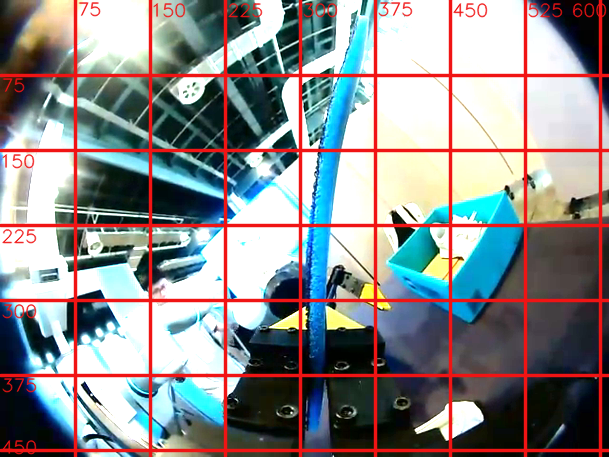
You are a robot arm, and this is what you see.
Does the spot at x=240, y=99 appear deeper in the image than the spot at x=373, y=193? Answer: yes
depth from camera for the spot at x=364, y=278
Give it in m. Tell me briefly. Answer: 2.07 m from the camera.
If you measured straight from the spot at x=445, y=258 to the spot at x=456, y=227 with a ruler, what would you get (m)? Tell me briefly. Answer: ~0.15 m
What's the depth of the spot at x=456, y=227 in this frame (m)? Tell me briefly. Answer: The depth is 0.51 m.
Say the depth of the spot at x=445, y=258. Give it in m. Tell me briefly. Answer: Close to 0.61 m.
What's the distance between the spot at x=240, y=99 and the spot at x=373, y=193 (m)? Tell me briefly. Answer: Roughly 3.72 m in a straight line.
